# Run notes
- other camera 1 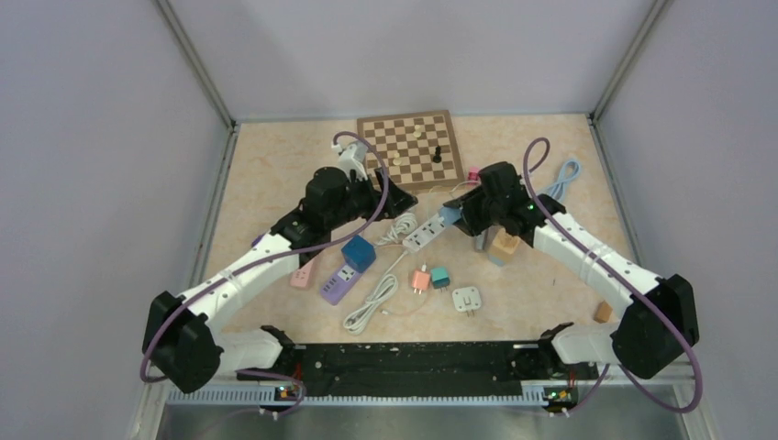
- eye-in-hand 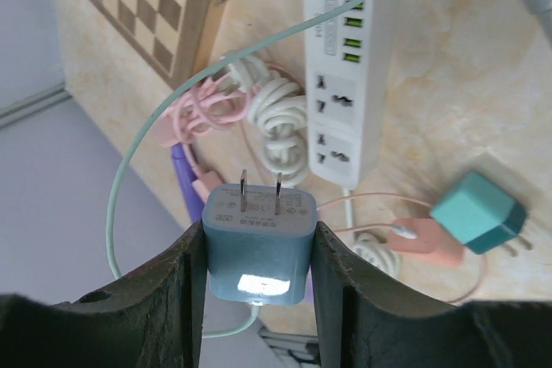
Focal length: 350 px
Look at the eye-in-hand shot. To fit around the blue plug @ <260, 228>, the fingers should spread 4.0 cm.
